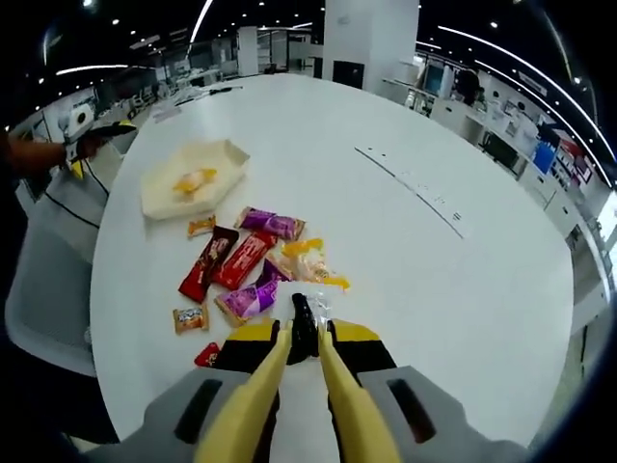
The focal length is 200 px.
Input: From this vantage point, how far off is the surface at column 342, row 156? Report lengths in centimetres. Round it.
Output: 39 cm
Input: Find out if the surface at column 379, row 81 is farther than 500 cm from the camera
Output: no
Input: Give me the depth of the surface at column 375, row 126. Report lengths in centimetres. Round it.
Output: 52 cm
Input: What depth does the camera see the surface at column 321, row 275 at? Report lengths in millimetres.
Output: 202 mm
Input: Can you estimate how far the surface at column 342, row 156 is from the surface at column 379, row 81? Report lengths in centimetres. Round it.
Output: 278 cm
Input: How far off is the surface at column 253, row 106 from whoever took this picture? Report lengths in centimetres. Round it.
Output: 63 cm
